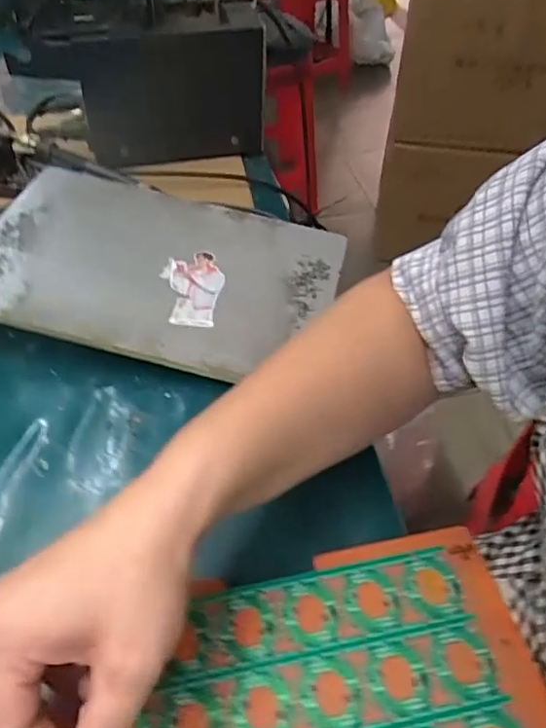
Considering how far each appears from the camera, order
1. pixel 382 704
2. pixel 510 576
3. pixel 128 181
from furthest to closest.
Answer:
pixel 128 181, pixel 510 576, pixel 382 704

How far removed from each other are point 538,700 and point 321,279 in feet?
1.112

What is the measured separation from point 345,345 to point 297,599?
5.67 inches

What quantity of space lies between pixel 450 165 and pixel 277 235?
1.219 m

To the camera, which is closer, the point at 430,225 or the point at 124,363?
the point at 124,363

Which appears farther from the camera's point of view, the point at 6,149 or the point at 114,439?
the point at 6,149

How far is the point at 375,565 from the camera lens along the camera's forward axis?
0.340m

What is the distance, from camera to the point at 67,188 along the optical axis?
56.7 centimetres

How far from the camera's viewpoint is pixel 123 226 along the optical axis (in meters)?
0.539

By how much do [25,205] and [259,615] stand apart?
412 millimetres

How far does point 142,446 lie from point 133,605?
183mm

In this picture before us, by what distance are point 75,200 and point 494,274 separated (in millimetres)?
404

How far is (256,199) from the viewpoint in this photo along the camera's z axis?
0.629 metres

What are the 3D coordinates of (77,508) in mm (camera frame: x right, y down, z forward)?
(-125, 92, 381)

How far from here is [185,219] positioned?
1.807 feet

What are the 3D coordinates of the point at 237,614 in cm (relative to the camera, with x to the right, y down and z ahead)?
(-1.9, 13.3, 32.2)

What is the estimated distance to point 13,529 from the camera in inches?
14.56

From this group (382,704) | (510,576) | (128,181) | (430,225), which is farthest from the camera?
(430,225)

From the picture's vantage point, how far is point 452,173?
1.610m

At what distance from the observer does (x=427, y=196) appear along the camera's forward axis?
1.624 m

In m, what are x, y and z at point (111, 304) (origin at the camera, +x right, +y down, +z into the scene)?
(-0.127, -0.047, 0.467)

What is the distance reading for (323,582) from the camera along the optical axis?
33.4cm

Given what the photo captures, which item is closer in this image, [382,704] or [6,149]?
[382,704]
